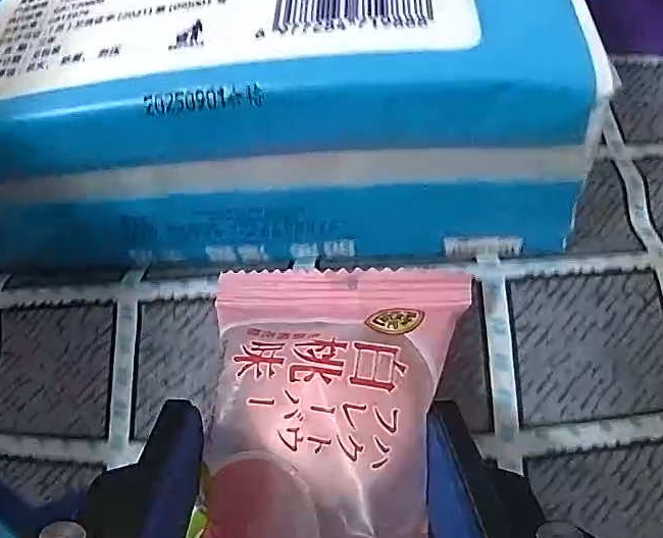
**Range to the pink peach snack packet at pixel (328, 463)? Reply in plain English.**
The pink peach snack packet at pixel (328, 463) appears at a camera distance of 10.8 cm.

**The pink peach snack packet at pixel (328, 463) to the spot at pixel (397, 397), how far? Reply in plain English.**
The pink peach snack packet at pixel (328, 463) and the spot at pixel (397, 397) are 1.7 cm apart.

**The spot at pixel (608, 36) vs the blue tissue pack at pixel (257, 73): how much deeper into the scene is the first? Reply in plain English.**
Compared with the blue tissue pack at pixel (257, 73), the spot at pixel (608, 36) is farther from the lens by 7.0 cm.

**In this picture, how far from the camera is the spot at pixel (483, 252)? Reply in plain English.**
The spot at pixel (483, 252) sits 13.8 cm from the camera.

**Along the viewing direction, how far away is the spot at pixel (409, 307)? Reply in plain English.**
Relative to the camera, the spot at pixel (409, 307) sits at a depth of 12.0 cm.

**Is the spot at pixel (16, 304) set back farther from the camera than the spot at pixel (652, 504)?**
yes

